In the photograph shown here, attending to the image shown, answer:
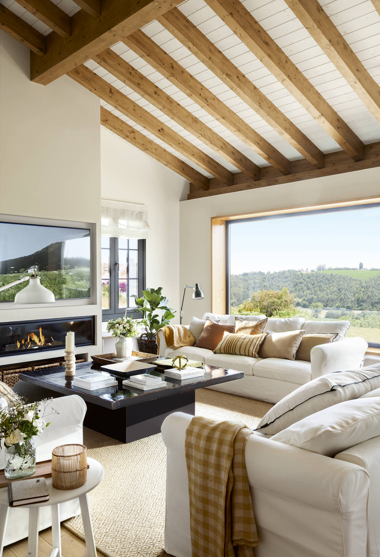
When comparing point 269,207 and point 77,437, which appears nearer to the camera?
point 77,437

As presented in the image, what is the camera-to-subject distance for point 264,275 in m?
6.37

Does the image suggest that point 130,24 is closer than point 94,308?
Yes

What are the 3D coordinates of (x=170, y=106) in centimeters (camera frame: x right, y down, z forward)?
(-23, -205, 512)

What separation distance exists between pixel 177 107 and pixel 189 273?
265 cm

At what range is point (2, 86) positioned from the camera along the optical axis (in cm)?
446

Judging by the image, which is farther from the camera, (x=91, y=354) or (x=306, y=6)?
(x=91, y=354)

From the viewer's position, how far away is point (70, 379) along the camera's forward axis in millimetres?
3332

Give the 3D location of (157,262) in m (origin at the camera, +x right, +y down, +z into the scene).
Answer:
(-0.52, -0.25, 6.74)

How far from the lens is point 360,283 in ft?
17.5

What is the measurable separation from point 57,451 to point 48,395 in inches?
78.9

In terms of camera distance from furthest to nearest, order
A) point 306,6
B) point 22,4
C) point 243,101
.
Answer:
point 243,101, point 22,4, point 306,6

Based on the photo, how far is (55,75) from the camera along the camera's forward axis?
4.53 metres

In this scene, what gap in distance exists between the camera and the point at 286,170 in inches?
227

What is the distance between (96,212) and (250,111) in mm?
2194

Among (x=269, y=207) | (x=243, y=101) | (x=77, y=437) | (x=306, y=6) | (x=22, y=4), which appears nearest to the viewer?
(x=77, y=437)

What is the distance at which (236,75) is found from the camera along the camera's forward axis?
4336mm

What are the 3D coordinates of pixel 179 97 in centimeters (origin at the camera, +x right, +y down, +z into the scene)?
(-12, -215, 509)

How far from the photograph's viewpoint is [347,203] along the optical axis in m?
5.20

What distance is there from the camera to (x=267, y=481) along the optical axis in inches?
56.7

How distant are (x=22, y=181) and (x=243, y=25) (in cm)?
267

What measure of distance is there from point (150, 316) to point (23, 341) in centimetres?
171

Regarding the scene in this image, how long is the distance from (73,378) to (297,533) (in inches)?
91.3
